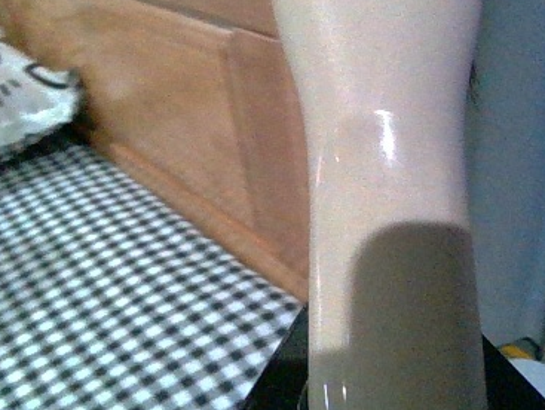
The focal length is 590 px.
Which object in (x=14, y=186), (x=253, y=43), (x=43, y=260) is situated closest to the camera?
(x=253, y=43)

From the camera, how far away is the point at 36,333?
556 millimetres

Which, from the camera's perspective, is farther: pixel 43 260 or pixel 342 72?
pixel 43 260

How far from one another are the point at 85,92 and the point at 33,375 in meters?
0.38

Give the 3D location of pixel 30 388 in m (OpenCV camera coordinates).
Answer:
(-0.196, 0.150, 0.504)

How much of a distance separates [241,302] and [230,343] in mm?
49

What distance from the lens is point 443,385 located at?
0.224 ft

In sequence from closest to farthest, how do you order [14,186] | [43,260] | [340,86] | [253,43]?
[340,86], [253,43], [43,260], [14,186]

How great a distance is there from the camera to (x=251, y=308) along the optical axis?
1.768 feet

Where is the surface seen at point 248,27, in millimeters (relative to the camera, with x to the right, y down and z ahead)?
(-18, -143, 476)

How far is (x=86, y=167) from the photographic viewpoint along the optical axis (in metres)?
0.82

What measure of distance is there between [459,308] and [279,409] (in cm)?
2.5

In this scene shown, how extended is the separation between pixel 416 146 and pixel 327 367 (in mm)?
31

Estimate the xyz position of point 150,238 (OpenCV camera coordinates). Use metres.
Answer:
(-0.129, 0.036, 0.652)

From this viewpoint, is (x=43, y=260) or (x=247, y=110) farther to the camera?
(x=43, y=260)

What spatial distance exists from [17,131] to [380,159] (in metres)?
0.81

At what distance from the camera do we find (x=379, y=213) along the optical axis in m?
0.07

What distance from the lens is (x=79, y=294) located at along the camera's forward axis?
0.59 m

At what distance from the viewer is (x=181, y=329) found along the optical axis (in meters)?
0.53

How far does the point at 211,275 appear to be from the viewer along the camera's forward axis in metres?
0.58

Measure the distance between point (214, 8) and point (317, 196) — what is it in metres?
0.45

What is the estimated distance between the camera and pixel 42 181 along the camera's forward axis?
31.52 inches

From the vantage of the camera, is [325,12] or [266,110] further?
[266,110]
